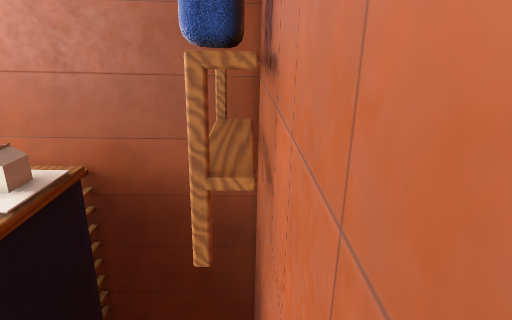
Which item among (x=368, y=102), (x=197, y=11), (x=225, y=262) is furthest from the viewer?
(x=225, y=262)

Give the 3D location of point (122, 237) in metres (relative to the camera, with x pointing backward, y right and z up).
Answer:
(-1.955, -0.806, -0.468)

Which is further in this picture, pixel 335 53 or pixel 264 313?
pixel 264 313

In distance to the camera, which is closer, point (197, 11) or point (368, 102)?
point (368, 102)

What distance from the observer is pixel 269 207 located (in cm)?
91.5

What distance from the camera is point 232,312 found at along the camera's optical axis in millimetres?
2155

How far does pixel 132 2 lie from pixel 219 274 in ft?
5.269

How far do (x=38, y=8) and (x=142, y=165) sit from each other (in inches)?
35.32

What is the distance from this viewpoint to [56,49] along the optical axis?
1611mm

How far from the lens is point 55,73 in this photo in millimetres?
1647

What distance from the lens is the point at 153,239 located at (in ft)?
6.447

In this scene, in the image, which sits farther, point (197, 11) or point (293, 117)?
point (197, 11)

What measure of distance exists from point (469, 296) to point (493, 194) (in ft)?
0.108

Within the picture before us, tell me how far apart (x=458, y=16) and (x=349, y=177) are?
0.400 ft

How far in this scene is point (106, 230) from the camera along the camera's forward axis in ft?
6.357

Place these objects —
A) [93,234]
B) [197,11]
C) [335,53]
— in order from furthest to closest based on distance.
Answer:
[93,234] > [197,11] > [335,53]

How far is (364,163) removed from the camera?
18.5cm

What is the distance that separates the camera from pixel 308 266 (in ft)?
1.130

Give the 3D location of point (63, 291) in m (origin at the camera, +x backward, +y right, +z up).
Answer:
(-1.455, -0.864, -0.590)

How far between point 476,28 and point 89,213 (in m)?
2.015

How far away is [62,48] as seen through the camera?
5.282 feet

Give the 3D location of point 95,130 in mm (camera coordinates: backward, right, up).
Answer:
(-1744, -864, 159)

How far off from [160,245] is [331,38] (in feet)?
6.355
